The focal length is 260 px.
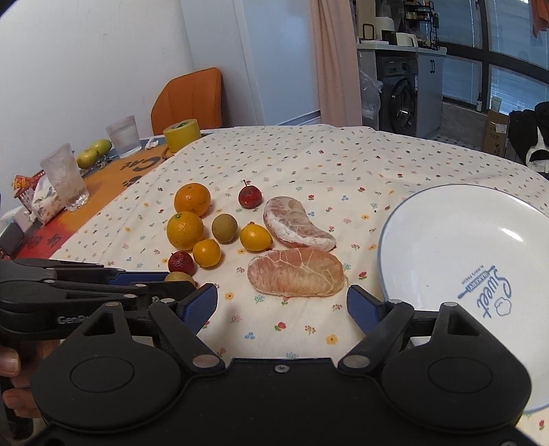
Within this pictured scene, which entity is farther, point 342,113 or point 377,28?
point 377,28

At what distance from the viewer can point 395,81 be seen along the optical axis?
1.354 meters

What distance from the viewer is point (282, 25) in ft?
2.602

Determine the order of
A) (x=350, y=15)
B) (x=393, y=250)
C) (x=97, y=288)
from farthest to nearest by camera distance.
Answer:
(x=350, y=15) → (x=393, y=250) → (x=97, y=288)

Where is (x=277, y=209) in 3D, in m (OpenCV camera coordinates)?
(-0.004, -0.016, 0.242)

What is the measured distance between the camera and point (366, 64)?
1.210m

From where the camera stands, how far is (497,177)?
262 millimetres

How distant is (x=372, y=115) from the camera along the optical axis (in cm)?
132.7

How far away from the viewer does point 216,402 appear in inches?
1.68

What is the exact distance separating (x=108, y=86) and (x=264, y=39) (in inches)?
30.50

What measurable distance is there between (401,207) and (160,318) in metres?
0.183

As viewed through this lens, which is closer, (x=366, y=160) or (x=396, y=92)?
(x=366, y=160)

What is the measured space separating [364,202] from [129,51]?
1329mm

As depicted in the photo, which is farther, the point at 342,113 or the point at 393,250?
the point at 342,113

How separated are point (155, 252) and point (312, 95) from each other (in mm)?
1063

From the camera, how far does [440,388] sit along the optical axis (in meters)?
0.040

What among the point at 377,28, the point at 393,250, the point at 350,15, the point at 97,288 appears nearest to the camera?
the point at 97,288

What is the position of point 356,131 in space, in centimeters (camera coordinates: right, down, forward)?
(13.3, -17.2, 42.4)

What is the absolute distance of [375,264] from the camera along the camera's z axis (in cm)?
18.8

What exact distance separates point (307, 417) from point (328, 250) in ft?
0.590

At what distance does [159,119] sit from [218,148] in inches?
36.04

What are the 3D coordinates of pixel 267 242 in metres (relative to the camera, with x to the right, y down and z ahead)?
(-0.013, 0.013, 0.223)

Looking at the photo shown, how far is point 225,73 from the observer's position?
37.19 inches
